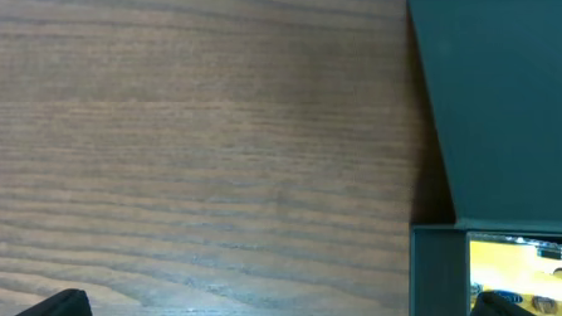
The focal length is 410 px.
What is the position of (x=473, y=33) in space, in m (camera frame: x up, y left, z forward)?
(0.082, -0.126, 0.270)

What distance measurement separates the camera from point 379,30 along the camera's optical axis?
0.295 m

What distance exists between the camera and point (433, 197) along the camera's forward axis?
10.91 inches

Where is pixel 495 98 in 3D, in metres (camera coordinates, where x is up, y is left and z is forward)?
(0.034, -0.125, 0.239)

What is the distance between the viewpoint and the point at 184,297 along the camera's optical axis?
0.889 feet

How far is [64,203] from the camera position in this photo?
282mm

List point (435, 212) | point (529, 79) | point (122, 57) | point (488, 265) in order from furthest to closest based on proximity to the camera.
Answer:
point (122, 57)
point (435, 212)
point (529, 79)
point (488, 265)

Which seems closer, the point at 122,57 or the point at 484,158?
the point at 484,158

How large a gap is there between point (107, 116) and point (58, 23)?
0.083m

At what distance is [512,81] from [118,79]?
0.857 feet

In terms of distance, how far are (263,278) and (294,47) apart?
0.536ft

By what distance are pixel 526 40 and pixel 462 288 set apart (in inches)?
6.69

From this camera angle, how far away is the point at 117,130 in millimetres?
289

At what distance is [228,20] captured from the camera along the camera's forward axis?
0.982 feet

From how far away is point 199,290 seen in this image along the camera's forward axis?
27.1cm

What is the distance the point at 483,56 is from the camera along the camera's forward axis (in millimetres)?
259

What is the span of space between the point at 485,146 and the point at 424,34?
0.302 feet

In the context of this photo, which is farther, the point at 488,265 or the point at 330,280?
the point at 330,280

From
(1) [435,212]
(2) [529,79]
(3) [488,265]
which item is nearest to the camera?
(3) [488,265]

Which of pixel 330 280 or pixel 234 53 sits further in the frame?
pixel 234 53

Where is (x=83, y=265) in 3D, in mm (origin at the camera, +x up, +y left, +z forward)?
(-73, 136, 276)

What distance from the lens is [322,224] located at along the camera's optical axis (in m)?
0.276

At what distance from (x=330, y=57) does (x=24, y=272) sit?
0.856ft
